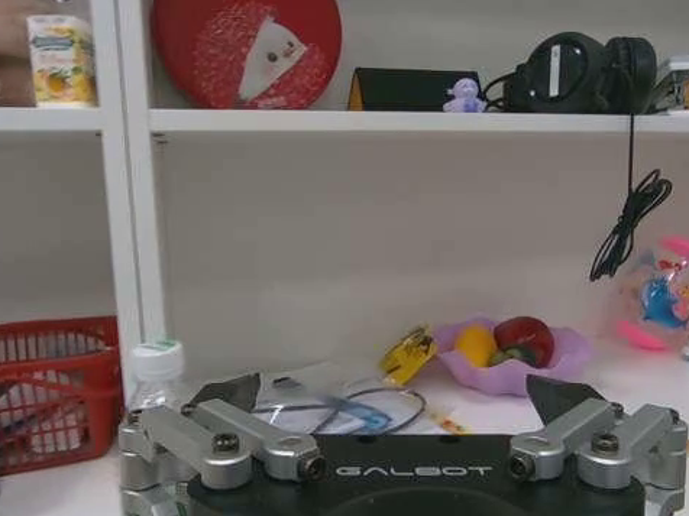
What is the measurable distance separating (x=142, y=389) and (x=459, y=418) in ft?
1.321

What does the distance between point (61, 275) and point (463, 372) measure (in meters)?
0.513

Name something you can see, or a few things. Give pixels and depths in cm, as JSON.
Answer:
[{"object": "red tin", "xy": [246, 19], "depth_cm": 64.7}]

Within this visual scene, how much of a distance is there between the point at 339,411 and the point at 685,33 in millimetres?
829

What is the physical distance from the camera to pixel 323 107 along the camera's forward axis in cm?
75.2

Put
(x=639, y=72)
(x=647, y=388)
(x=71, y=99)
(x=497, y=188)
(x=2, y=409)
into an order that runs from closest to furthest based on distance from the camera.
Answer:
(x=71, y=99) → (x=2, y=409) → (x=639, y=72) → (x=647, y=388) → (x=497, y=188)

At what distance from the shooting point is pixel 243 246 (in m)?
0.758

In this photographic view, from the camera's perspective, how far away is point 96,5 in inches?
18.20

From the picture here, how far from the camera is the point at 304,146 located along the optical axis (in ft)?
2.480

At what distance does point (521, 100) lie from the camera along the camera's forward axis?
67.9 centimetres

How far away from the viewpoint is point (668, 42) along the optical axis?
89.2 centimetres

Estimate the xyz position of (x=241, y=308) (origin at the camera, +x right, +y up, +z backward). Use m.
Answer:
(-0.139, -0.068, -0.771)

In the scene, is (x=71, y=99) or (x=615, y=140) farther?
(x=615, y=140)

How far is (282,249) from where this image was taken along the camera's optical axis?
77.2 centimetres

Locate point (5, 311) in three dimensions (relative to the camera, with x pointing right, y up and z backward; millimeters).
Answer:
(-407, -64, -691)

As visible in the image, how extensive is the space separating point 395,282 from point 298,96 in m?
0.302

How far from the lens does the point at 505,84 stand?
72.5 centimetres
